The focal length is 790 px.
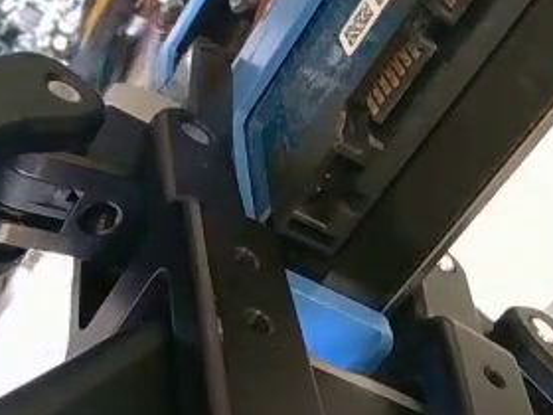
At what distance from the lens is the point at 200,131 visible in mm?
121

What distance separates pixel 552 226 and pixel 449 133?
49.6cm

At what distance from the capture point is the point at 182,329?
8.7 cm

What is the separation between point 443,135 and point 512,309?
1.58 inches

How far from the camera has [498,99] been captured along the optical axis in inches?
4.05

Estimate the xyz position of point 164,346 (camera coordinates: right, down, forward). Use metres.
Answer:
(-0.013, 0.015, 0.089)

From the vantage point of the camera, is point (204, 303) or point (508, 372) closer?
point (204, 303)

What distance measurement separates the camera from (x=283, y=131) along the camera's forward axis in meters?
0.125

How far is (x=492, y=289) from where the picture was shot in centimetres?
60.1

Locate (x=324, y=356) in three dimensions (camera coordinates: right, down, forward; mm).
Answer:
(7, 21, 116)

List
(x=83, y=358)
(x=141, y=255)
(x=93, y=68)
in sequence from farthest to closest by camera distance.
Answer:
(x=93, y=68) → (x=141, y=255) → (x=83, y=358)

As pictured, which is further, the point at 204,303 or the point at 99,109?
the point at 99,109

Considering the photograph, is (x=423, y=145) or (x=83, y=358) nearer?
(x=83, y=358)

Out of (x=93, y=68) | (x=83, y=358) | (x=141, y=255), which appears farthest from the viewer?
(x=93, y=68)

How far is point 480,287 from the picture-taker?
599mm

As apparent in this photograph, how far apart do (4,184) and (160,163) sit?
21 mm

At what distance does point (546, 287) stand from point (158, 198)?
1.804ft

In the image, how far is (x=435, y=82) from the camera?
0.343 ft

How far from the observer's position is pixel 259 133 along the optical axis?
13.2 centimetres

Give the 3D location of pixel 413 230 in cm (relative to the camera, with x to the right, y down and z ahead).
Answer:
(1.9, 0.3, 11.3)

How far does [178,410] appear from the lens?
0.265 ft

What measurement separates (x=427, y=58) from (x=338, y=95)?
15mm
